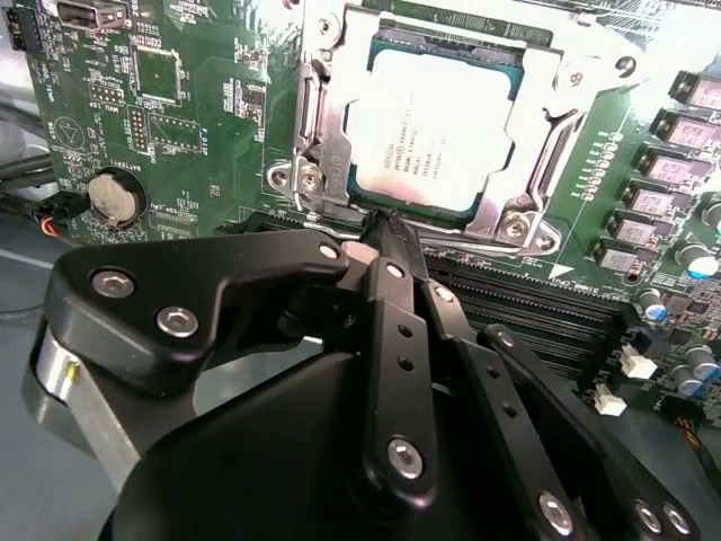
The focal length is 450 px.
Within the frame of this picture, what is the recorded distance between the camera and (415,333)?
0.096 meters

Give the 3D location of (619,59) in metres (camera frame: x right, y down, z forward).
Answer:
(0.070, -0.056, 0.118)

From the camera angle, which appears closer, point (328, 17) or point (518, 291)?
point (328, 17)

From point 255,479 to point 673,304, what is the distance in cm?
15.3

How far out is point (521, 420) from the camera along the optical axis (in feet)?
0.278

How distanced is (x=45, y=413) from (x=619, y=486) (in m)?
0.105

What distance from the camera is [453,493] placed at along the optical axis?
71mm

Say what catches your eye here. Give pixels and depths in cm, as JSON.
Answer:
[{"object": "green motherboard", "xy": [170, 125], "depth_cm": 15.9}, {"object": "cpu", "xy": [434, 129], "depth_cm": 13.2}]

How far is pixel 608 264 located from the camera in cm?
14.4

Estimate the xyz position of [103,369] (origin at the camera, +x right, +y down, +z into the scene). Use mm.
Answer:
(-41, 16, 70)

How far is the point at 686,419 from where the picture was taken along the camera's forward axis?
0.562 ft

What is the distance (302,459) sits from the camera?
6.6 cm

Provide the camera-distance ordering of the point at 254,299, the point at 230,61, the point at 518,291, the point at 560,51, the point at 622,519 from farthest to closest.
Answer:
the point at 518,291 → the point at 230,61 → the point at 560,51 → the point at 254,299 → the point at 622,519

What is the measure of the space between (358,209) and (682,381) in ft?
0.439

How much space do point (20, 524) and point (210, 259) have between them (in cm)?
9.7

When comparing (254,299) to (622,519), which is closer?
(622,519)

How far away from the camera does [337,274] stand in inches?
4.35

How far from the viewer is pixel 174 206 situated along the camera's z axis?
17.7 cm
